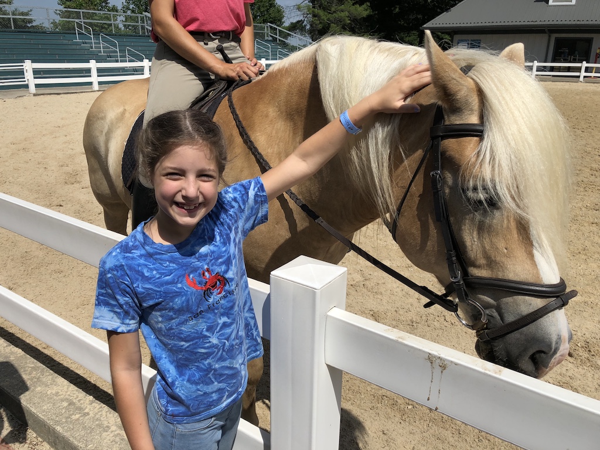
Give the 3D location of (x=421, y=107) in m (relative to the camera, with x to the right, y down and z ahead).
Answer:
(0.43, -0.42, 1.56)

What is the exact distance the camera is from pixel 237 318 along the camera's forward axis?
1.31 m

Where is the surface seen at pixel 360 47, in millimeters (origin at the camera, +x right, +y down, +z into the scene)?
(251, -735, 1819)

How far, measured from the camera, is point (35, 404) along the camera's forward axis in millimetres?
2285

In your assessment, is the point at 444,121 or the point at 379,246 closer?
the point at 444,121

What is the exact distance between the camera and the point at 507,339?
4.71 ft

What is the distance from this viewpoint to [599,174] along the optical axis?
248 inches

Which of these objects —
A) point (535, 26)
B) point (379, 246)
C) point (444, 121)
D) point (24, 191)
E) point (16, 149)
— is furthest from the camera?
point (535, 26)

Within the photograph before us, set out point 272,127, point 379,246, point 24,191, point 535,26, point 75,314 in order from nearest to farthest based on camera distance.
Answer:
point 272,127
point 75,314
point 379,246
point 24,191
point 535,26

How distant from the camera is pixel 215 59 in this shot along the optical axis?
2.30 meters

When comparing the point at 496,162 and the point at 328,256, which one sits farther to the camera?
the point at 328,256

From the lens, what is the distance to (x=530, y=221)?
52.6 inches

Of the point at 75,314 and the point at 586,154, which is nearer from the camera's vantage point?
the point at 75,314

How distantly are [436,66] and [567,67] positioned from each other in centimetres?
2729

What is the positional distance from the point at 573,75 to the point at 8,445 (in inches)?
895

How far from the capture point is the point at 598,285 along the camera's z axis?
398 cm

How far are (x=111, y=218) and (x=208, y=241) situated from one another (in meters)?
3.15

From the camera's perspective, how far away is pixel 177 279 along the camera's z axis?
46.6 inches

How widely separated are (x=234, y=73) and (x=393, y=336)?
168cm

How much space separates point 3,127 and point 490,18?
89.9 ft

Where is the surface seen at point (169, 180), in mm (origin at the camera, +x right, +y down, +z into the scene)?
(-351, -120, 1176)

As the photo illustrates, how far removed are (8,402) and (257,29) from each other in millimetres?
31366

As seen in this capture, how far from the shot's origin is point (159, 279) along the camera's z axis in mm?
1165
